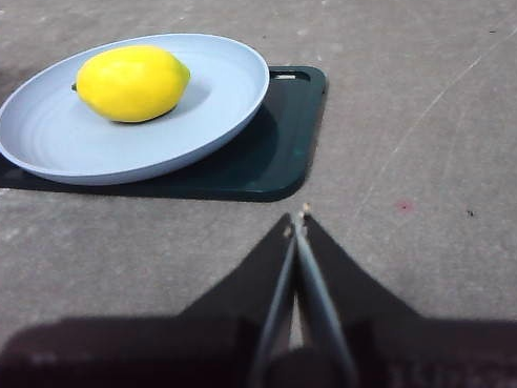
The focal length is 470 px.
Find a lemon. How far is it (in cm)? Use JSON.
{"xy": [137, 82], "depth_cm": 33.1}
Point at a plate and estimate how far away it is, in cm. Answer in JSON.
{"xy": [48, 133], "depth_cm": 35.5}
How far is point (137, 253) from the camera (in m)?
0.27
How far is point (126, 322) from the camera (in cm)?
5.7
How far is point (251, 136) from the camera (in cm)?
34.3
